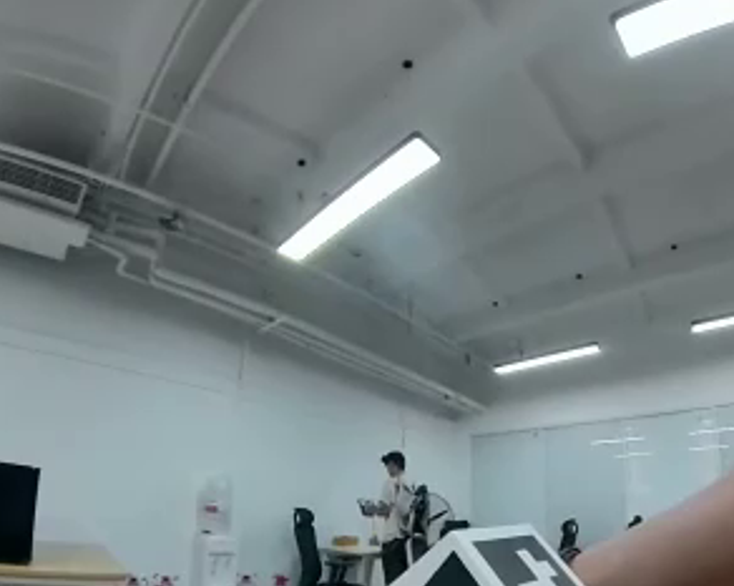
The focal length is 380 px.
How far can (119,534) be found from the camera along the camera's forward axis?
202.5cm

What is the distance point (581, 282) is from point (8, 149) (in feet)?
16.96

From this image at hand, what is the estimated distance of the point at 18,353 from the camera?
2104 millimetres

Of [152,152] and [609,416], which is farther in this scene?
[609,416]

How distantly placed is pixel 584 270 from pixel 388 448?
298.1cm

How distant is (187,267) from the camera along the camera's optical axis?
3.09 meters

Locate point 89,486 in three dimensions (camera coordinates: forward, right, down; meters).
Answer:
(2.050, -2.039, 1.295)

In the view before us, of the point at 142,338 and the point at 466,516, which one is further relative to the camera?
the point at 466,516

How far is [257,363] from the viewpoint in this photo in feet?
11.60

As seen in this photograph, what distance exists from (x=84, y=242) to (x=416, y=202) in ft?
8.59

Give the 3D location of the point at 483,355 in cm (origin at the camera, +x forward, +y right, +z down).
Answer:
(566.1, 174.8, 86.7)

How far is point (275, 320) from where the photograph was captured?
10.752 ft

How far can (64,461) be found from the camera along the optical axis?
201.0cm

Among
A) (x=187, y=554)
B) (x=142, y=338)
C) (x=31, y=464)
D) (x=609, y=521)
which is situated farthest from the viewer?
(x=609, y=521)

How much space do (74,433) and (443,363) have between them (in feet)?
14.64

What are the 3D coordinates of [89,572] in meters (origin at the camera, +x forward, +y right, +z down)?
(1.181, -1.357, 1.278)

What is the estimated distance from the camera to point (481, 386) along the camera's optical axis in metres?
5.74

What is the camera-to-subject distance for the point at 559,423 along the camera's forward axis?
15.336ft

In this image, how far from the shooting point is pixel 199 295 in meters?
2.93

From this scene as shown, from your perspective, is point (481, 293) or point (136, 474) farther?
point (481, 293)

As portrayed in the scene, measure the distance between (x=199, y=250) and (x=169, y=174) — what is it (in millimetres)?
700

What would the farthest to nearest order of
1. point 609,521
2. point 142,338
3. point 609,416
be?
point 609,416, point 609,521, point 142,338

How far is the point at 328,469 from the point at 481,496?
2577 mm
